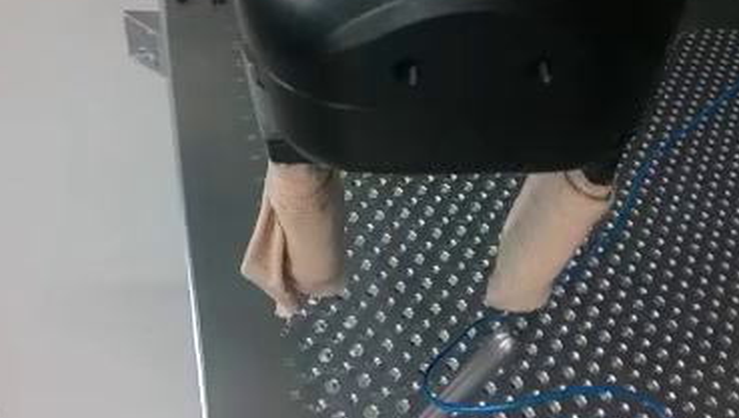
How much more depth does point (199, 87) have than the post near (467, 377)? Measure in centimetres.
22.1 centimetres

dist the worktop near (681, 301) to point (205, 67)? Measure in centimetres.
42.1 centimetres

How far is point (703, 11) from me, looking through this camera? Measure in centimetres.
71.5 centimetres

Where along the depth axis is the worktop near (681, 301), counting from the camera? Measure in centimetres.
46.7 centimetres

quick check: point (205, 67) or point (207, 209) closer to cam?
point (207, 209)

